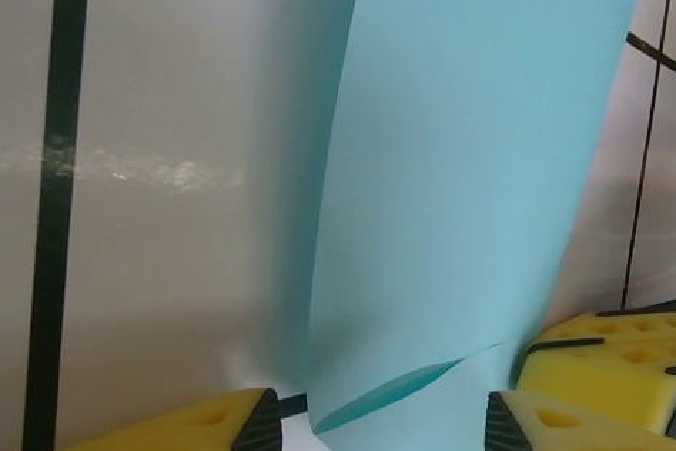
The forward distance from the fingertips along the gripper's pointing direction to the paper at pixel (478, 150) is 5.5 centimeters.
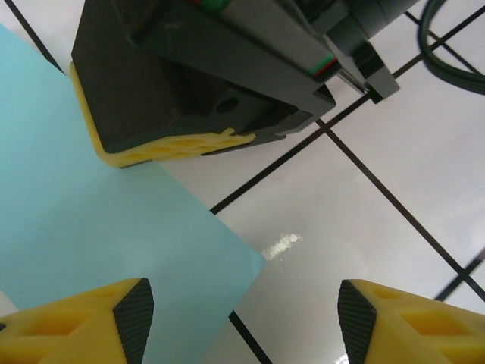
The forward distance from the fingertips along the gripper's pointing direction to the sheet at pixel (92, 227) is 5.4 centimeters.
